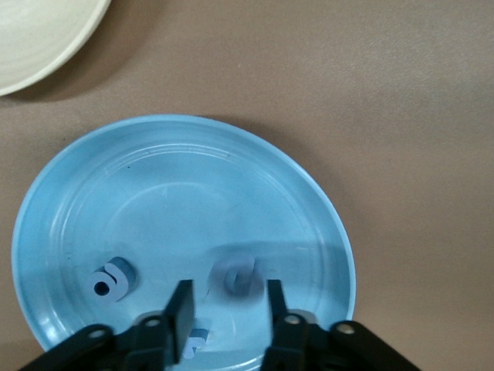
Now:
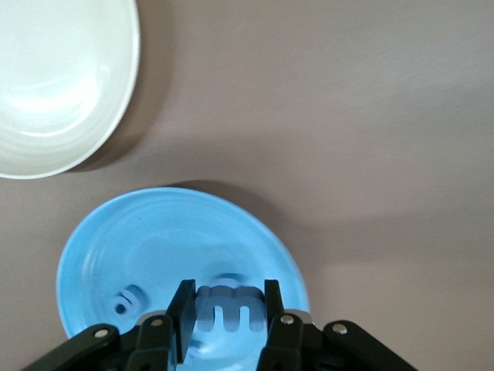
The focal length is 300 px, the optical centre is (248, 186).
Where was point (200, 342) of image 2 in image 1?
[206, 331]
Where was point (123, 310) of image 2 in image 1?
[106, 290]
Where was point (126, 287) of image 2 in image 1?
[110, 260]
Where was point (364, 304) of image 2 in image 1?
[421, 284]
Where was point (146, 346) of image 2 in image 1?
on the gripper
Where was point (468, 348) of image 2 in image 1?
out of view
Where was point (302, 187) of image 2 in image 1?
[354, 127]
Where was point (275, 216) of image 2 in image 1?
[316, 166]
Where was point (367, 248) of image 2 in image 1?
[434, 212]
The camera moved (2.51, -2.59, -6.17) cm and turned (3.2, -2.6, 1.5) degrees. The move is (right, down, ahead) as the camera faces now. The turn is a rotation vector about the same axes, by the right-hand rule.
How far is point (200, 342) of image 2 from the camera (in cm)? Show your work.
Match in image 1: (206, 331)
Lens distortion: small
Corrected for the turn = (206, 331) rotated by (-3.2, 2.6, -1.5) degrees = (223, 352)
Shift in x = 223 - 200 = 23 px
Pixels from centre = 223 - 248 = -25 px
Depth = (focal length * move right - pixels from centre * move ahead) / shift = (300 * 2.51 - (-25) * (-6.17)) / 23 = (753 - 154.25) / 23 = 598.75 / 23 = 26.0 cm
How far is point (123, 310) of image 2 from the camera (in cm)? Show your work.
Match in image 1: (106, 290)
Lens distortion: small
Corrected for the turn = (106, 290) rotated by (-3.2, 2.6, -1.5) degrees = (122, 310)
Shift in x = 122 - 123 = -1 px, too small to triangulate
Depth ~ 25.8 cm
